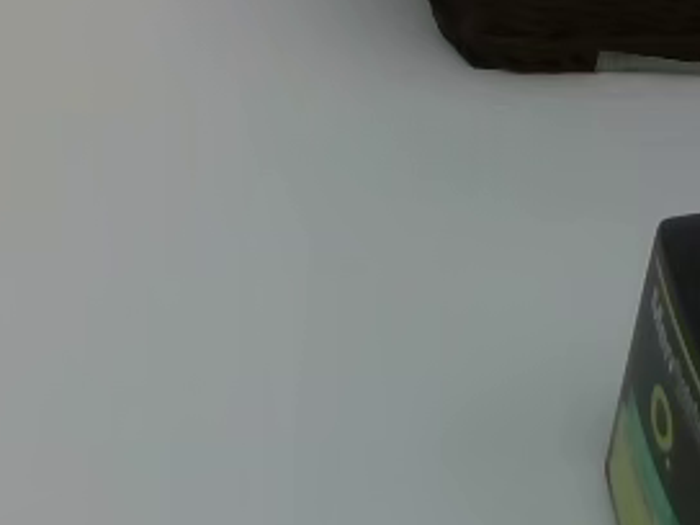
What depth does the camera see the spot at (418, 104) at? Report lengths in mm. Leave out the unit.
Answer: 530
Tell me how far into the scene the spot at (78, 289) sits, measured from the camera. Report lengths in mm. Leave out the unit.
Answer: 476
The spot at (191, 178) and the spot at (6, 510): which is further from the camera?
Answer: spot at (191, 178)
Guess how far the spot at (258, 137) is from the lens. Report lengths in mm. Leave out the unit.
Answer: 519
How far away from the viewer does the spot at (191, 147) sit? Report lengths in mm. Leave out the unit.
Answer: 516
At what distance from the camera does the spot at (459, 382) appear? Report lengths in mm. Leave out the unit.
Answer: 453
